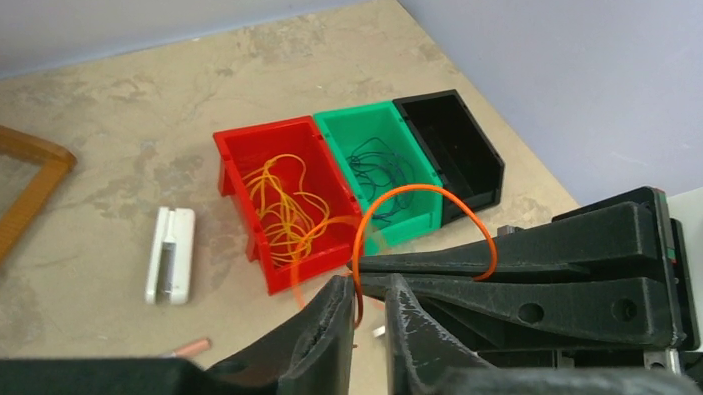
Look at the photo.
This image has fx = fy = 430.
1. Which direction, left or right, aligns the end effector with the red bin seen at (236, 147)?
Left.
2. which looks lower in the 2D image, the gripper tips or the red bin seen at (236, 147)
The gripper tips.
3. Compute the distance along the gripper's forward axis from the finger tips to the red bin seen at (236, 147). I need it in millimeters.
295 mm.
